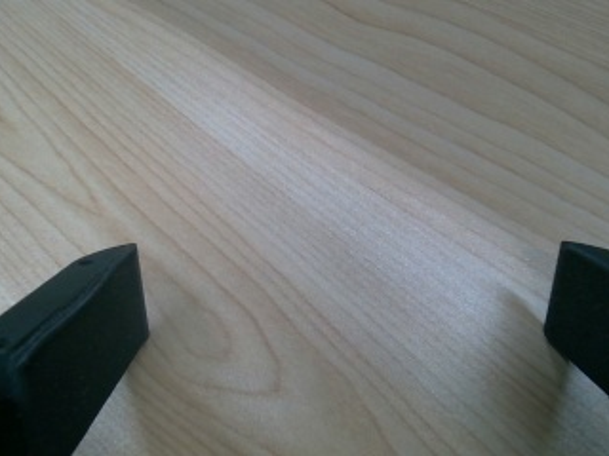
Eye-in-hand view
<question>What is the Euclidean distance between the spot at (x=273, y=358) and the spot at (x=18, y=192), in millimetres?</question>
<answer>roughly 95 millimeters</answer>
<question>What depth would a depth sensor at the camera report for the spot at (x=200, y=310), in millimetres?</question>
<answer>Looks like 113 millimeters.</answer>
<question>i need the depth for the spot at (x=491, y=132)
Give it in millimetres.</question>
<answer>The spot at (x=491, y=132) sits about 144 millimeters away.</answer>
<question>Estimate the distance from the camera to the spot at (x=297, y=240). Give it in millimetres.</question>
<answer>The depth is 123 millimeters.</answer>
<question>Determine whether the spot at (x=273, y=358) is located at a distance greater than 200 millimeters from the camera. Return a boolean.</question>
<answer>false</answer>
